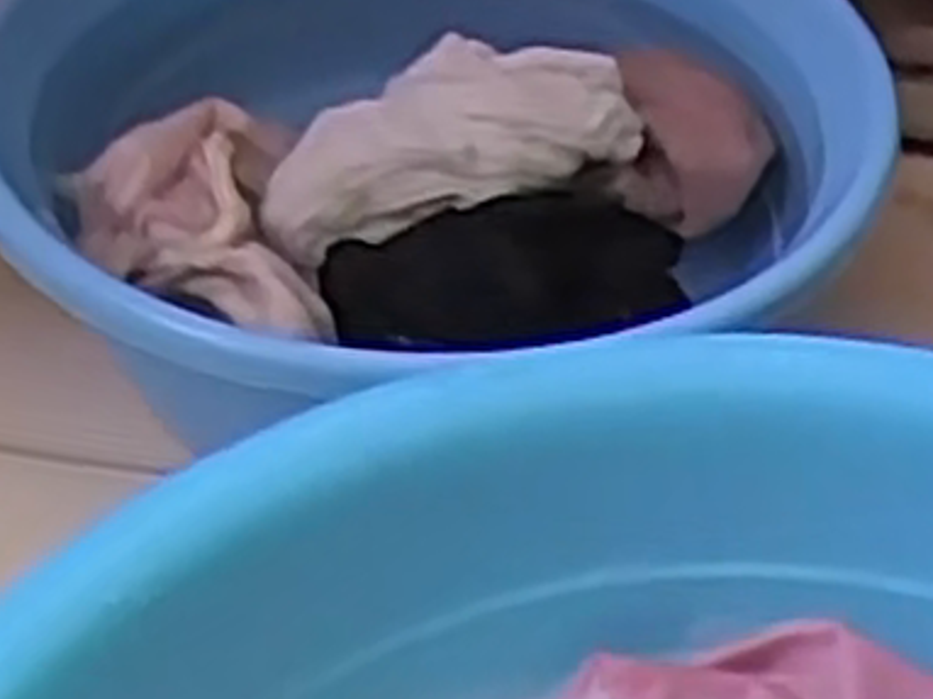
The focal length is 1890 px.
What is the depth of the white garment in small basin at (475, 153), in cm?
73.2
